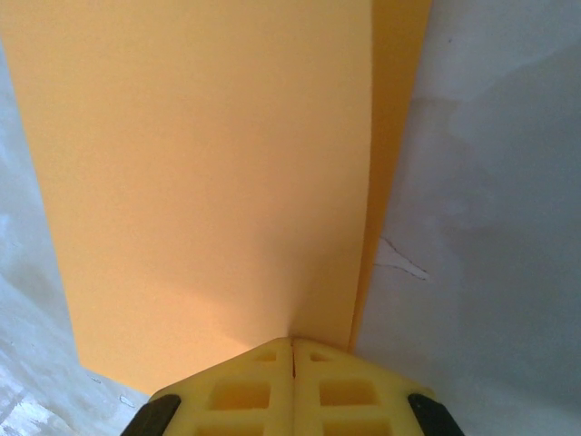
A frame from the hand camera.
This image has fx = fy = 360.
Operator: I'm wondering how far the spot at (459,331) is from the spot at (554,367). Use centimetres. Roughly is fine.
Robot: 2 cm
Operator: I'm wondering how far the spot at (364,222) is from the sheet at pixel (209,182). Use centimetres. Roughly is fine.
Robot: 4 cm
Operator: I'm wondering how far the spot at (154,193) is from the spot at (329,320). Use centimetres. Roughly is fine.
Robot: 5 cm
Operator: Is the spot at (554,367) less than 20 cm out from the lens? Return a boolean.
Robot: true
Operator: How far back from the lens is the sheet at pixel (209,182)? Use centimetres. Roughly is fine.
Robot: 8 cm
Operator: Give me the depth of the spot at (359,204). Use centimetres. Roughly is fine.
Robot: 7 cm
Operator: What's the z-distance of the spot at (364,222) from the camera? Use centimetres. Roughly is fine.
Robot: 7 cm
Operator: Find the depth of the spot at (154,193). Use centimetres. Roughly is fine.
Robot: 9 cm
